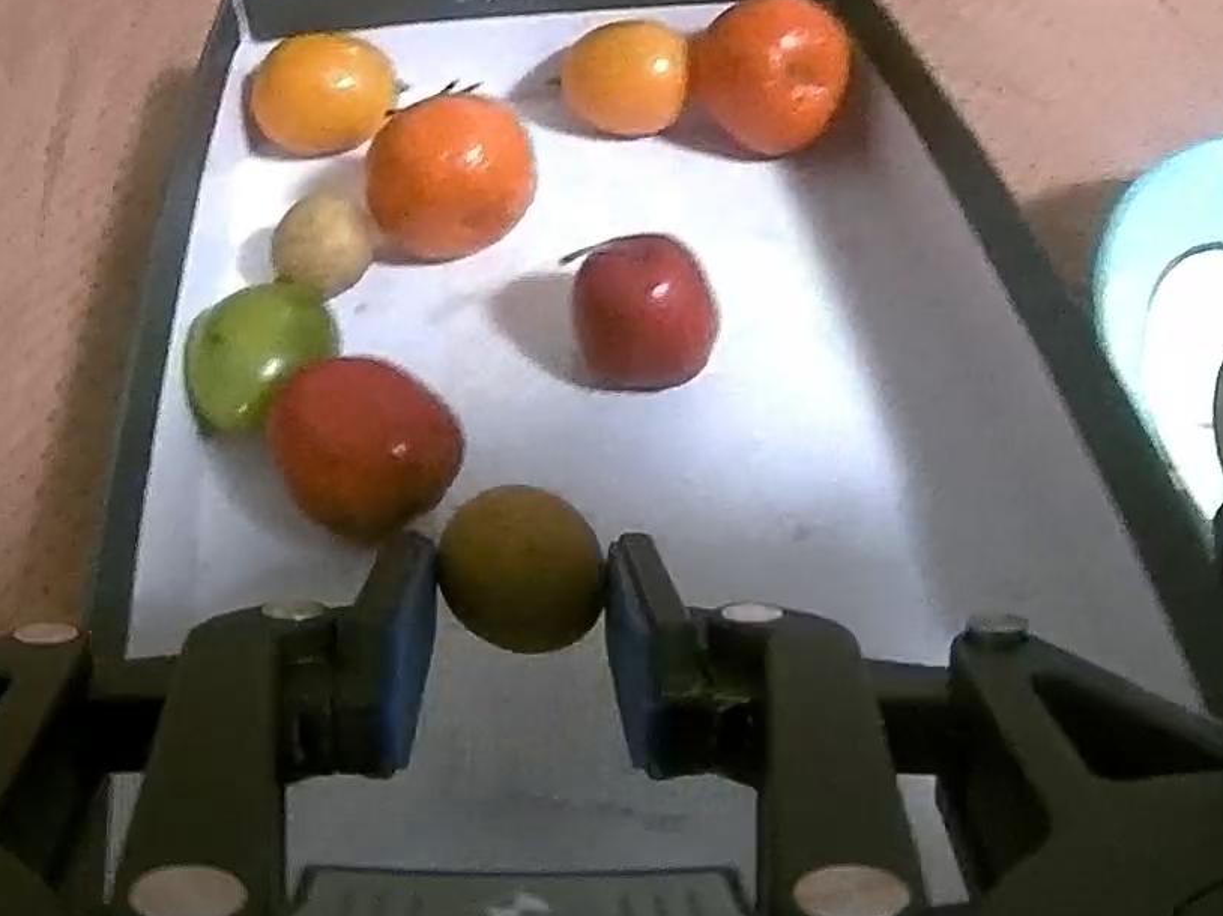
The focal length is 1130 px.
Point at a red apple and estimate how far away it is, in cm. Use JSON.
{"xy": [642, 311], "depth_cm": 21.9}
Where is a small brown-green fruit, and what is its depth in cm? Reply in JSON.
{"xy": [520, 587], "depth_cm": 14.3}
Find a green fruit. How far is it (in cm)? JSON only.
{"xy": [256, 355], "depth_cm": 21.3}
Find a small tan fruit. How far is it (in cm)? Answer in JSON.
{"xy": [320, 242], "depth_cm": 24.6}
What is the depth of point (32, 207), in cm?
28.7
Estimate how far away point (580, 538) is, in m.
0.147
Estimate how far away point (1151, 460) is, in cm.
17.0
